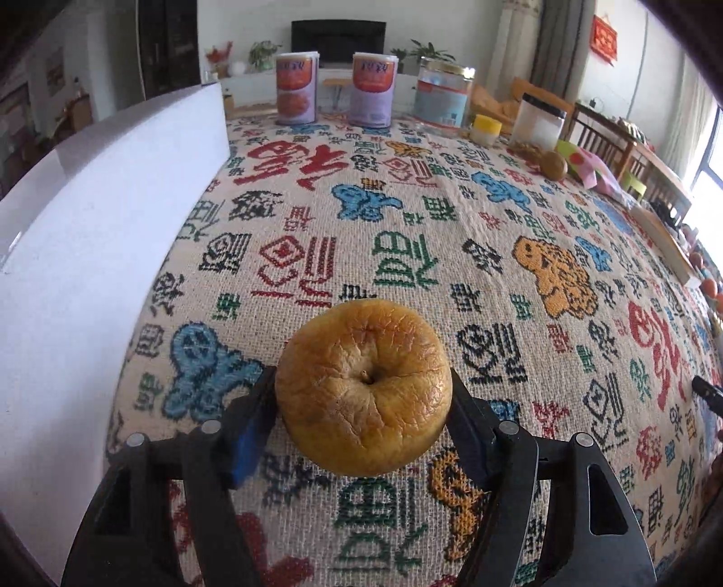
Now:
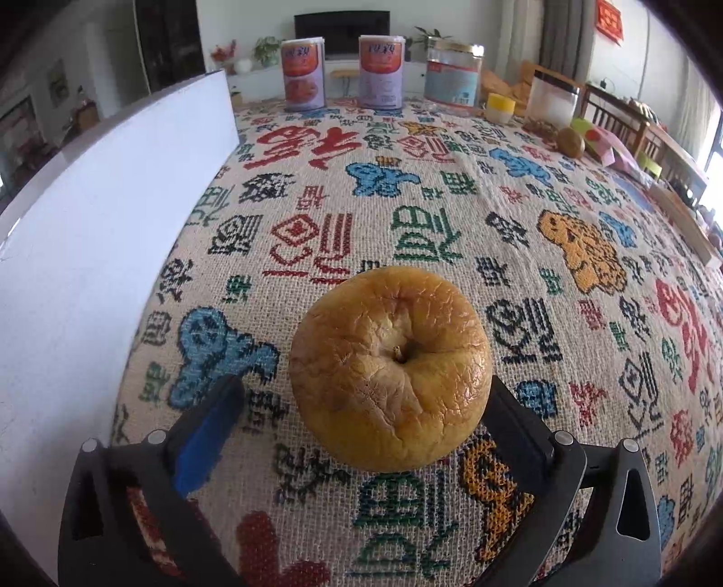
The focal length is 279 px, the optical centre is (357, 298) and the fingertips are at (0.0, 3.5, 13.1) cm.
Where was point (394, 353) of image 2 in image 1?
[362, 377]
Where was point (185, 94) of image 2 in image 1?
[182, 107]
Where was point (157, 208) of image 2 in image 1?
[151, 222]
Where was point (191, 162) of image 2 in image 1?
[184, 176]
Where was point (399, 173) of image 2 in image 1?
[383, 196]
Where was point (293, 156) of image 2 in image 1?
[282, 173]
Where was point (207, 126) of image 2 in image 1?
[200, 139]
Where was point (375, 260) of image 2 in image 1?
[356, 285]
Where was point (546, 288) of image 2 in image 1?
[515, 313]
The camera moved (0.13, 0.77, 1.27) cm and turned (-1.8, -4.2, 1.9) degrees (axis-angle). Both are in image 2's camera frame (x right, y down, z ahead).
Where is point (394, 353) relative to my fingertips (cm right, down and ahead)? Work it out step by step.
Same point in image 1: (362, 377)
Lens distortion: too large to triangulate
Depth ≈ 7.7 cm
Right of the camera = (x − centre x) × depth / focal length = (394 − 357) × 7.7 / 279 = 1.0 cm
Down from the camera = (y − centre y) × depth / focal length = (353 − 298) × 7.7 / 279 = 1.5 cm
Offset = (right, down, depth) − fingertips = (1.0, 1.5, 7.7) − (0.0, 3.5, 13.1) = (1.0, -2.0, -5.4) cm
Between the fingers? no
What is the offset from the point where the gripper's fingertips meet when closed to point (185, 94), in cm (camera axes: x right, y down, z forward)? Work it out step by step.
Same point in image 1: (182, 107)
Lens distortion: too large to triangulate
Depth ≈ 14.5 cm
Right of the camera ≈ -13.7 cm
Down from the camera ≈ -16.4 cm
Offset = (right, down, depth) − fingertips = (-13.7, -16.4, 14.5) − (0.0, 3.5, 13.1) = (-13.7, -19.9, 1.4) cm
Between the fingers? no
